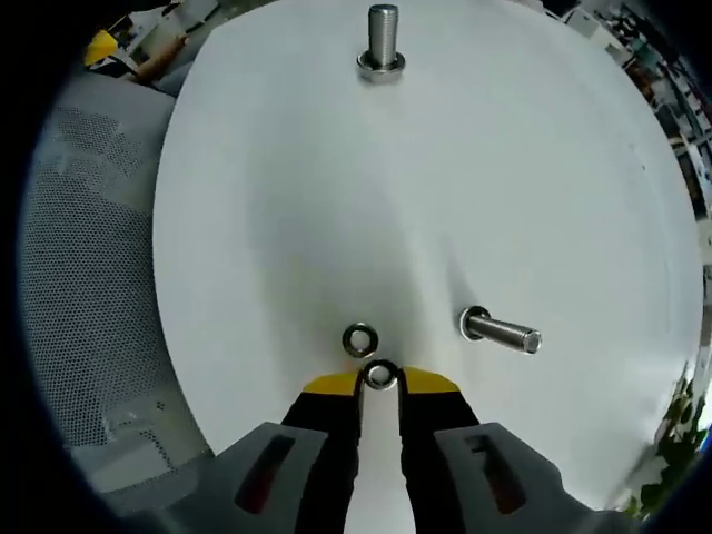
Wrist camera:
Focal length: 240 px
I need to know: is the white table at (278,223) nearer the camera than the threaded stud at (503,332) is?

no

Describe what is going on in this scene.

A gripper with two fingers reaches in over a pale work surface and has a small metal ring between its tips. Another ring and a couple of metal bolts are spread out nearby. A cluttered room shows around the edges of the view.

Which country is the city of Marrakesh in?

Marrakesh is in Morocco.

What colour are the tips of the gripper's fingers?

Yellow

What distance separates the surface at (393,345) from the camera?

~12.2 centimetres

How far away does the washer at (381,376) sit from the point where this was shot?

~12.0 centimetres

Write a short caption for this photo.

A gripper picks up small metal hardware from a tabletop.

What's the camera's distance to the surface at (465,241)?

~12.7 centimetres

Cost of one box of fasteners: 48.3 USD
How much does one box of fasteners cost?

48.3 USD

